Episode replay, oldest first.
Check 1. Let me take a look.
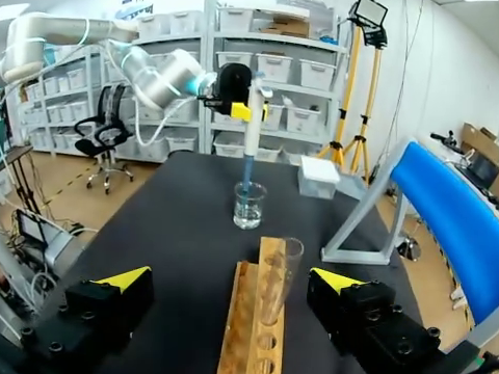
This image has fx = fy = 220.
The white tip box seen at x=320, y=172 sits 59 cm from the camera.
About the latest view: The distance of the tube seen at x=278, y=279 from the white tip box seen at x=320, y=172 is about 47 cm.
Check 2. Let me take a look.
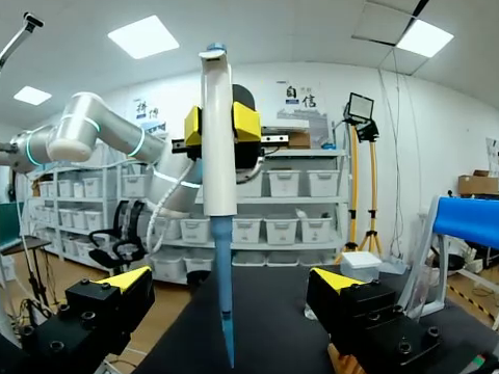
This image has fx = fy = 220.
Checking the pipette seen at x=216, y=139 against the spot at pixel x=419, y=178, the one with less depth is the pipette seen at x=216, y=139.
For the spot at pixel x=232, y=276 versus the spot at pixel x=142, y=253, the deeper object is the spot at pixel x=142, y=253.
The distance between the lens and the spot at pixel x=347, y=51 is 206 cm.
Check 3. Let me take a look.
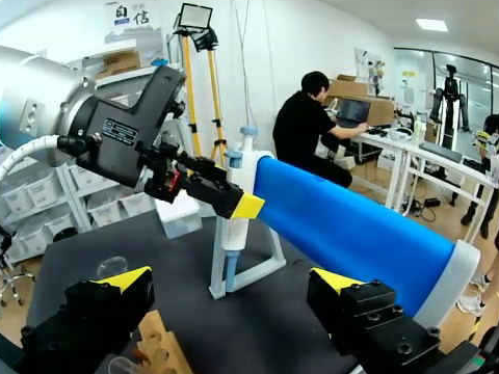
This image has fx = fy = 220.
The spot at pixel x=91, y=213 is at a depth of 157 cm.
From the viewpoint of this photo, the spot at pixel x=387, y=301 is 6 cm away.
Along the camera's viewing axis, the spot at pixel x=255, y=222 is 58 cm out.
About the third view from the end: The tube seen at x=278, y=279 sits 17 cm from the camera.
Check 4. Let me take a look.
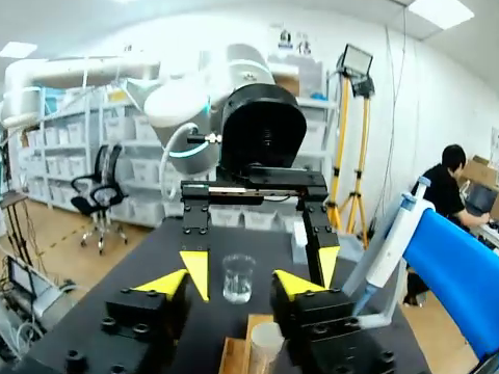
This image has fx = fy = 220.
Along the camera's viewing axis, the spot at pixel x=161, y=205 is 207 cm out.
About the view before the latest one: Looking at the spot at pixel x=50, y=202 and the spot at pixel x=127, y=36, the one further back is the spot at pixel x=127, y=36.
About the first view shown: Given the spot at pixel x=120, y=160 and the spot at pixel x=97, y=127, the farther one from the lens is the spot at pixel x=120, y=160.
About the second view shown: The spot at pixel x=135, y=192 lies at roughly 203 cm from the camera.
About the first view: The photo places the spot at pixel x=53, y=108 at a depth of 194 cm.
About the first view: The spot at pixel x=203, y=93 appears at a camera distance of 49 cm.
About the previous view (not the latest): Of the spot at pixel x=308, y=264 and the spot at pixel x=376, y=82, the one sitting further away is the spot at pixel x=376, y=82.
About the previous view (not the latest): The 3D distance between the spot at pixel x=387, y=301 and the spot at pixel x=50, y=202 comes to 208 cm.
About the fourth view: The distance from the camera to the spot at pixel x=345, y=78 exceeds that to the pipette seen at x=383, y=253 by 127 cm.
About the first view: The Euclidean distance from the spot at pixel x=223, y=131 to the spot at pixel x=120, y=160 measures 130 cm.
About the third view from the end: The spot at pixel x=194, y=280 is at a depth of 179 cm.
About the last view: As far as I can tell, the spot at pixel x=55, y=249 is 146 cm from the camera.
